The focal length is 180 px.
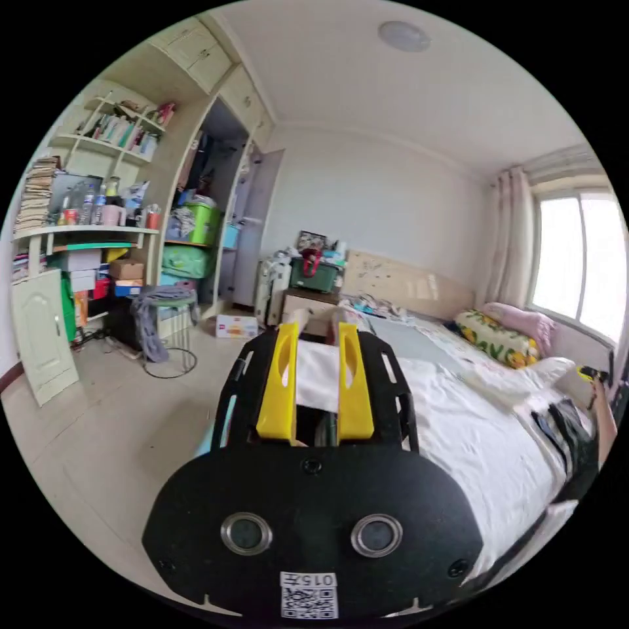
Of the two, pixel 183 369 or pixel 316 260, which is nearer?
pixel 183 369

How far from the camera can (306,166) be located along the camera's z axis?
2702 millimetres

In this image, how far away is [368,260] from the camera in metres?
3.036

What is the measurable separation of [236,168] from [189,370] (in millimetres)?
2879

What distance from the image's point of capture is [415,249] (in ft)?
9.659

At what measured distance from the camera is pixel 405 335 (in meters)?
1.632

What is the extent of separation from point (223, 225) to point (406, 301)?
3301 mm

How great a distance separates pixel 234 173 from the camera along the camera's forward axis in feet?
6.883

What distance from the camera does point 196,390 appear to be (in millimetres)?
1228

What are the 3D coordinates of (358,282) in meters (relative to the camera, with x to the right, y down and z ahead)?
(0.738, -0.677, 3.094)

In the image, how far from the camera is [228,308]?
333.6 cm

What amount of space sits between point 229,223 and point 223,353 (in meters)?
2.058

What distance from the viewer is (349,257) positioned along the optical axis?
9.990ft

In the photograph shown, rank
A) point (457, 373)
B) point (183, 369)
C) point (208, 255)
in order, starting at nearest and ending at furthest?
point (457, 373)
point (183, 369)
point (208, 255)

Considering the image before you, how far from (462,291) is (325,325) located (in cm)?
291.8

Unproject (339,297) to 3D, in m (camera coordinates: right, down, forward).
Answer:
(0.376, -0.384, 2.908)

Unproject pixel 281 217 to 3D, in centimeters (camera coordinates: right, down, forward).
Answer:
(-63.3, -187.0, 299.0)

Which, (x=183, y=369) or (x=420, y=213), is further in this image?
(x=420, y=213)

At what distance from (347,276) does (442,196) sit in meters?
2.602

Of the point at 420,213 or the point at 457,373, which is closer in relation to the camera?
the point at 457,373

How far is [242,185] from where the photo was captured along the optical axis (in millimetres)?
2679

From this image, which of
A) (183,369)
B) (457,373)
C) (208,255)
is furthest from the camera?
(208,255)

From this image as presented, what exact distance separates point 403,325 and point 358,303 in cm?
72.7
